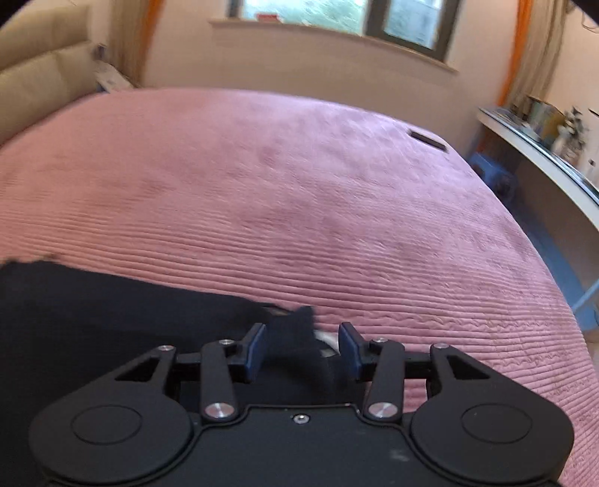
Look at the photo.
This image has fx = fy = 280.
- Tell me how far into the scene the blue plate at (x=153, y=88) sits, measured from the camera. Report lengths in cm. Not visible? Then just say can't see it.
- can't see it
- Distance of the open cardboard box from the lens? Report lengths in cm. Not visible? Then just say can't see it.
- can't see it
